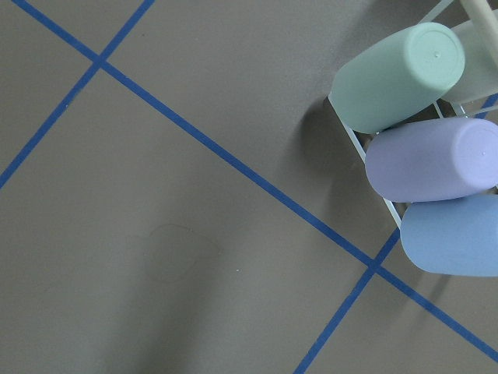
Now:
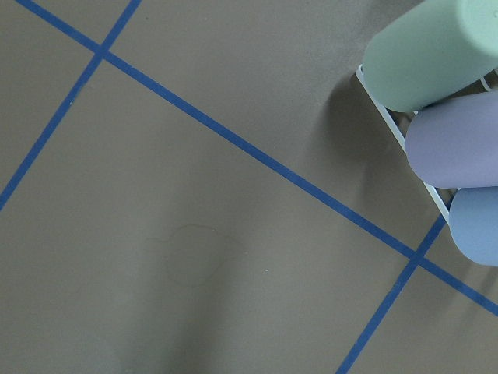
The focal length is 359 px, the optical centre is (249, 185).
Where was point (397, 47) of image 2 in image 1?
[359, 77]
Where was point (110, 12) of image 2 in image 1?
[110, 27]
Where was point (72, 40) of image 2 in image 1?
[73, 49]
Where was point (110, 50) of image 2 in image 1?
[107, 60]
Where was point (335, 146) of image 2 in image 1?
[307, 161]
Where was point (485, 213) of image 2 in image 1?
[429, 224]
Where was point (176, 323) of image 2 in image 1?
[150, 316]
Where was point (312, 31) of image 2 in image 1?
[291, 58]
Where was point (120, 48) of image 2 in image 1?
[117, 59]
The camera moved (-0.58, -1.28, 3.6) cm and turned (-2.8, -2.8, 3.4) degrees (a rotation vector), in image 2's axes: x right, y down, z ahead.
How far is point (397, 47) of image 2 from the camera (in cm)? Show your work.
Same point in image 1: (359, 77)
Lens distortion: small
Corrected for the turn = (359, 77) rotated by (2.8, 2.8, -3.4) degrees = (373, 49)
Shift in x = 373 - 397 = -24 px
Pixels from centre = 373 - 249 = 124 px
Depth = (focal length * move right - pixels from centre * move ahead) / shift = (359 * (-0.58) - 124 * 3.6) / (-24) = (-208.22 - 446.4) / (-24) = -654.62 / (-24) = 27.3 cm
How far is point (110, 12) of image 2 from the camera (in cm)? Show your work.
Same point in image 1: (110, 27)
Lens distortion: small
Corrected for the turn = (110, 27) rotated by (2.8, 2.8, -3.4) degrees = (117, 17)
Shift in x = 117 - 110 = 7 px, too small to triangulate
Depth by eye: about 38.7 cm
